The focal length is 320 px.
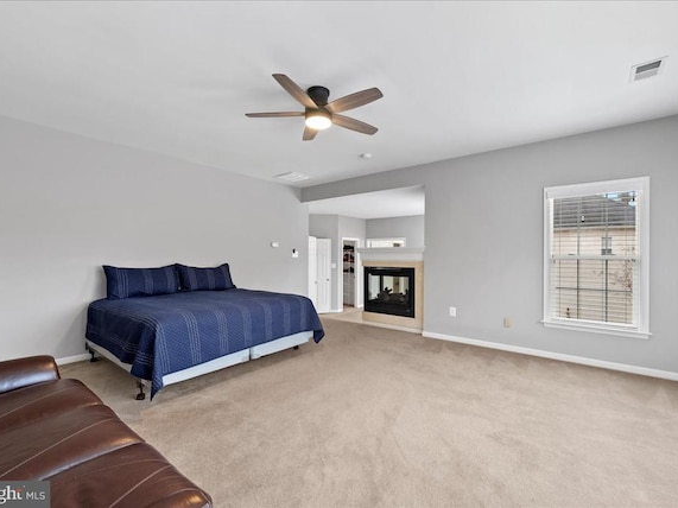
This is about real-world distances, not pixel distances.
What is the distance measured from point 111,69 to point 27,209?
2141 mm

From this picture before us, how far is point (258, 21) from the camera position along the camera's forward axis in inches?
78.5

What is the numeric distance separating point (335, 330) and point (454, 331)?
6.26 ft

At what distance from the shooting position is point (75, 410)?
143cm

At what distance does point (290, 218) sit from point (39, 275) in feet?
12.2

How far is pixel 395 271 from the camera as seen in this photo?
5.66 m

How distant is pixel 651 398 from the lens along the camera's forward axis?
2.70m

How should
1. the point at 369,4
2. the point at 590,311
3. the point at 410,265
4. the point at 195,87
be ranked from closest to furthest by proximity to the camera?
the point at 369,4
the point at 195,87
the point at 590,311
the point at 410,265

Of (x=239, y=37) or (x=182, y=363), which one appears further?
(x=182, y=363)

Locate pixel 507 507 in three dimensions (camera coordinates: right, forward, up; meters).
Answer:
(0.82, 1.55, -1.23)

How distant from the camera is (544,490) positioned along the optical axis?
1.66 meters

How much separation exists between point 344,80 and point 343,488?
276 centimetres

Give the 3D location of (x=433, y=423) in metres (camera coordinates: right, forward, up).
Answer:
(0.69, 2.33, -1.23)

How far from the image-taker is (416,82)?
2.62 metres

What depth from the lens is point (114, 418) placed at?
4.68ft

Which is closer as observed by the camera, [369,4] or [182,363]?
[369,4]

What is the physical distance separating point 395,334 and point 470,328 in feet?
3.86

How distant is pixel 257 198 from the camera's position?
585cm

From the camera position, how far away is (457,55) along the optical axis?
7.42ft

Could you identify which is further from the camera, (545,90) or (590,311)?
(590,311)

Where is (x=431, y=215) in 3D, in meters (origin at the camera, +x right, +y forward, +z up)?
(1.40, 4.82, 0.58)

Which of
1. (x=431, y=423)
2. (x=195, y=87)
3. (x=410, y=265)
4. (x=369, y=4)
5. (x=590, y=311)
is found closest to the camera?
(x=369, y=4)

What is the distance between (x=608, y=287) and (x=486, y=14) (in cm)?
321
